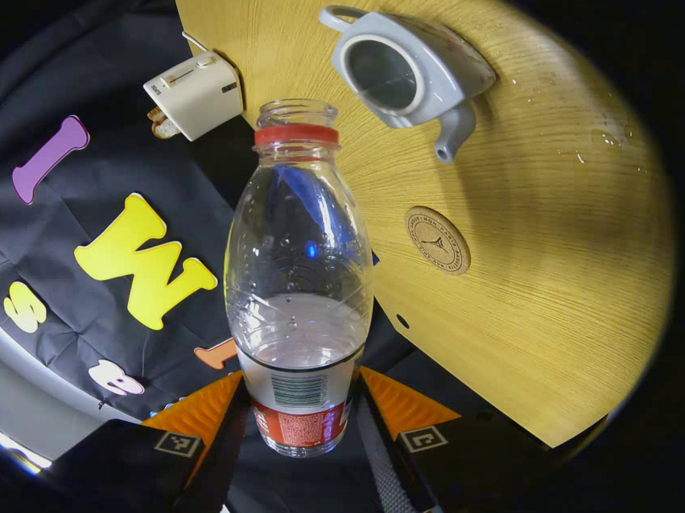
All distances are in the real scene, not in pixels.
How long would a straight line from pixel 107,352 to pixel 398,190 be? No need to be exact. -> About 37 in
At what distance from the camera does pixel 398,190 appear? No need to be exact. -> About 12 in
Could you estimate how far pixel 263,309 is from the camera? No need to be exact. -> About 3 in
Check which of pixel 107,352 and pixel 225,98 is farther from the camera. -> Pixel 107,352
At what distance from the camera does pixel 508,275 appear? No need to be exact. -> About 9 in
Please report the distance between the lens and pixel 371,451. No need to be exact. -> About 3 in
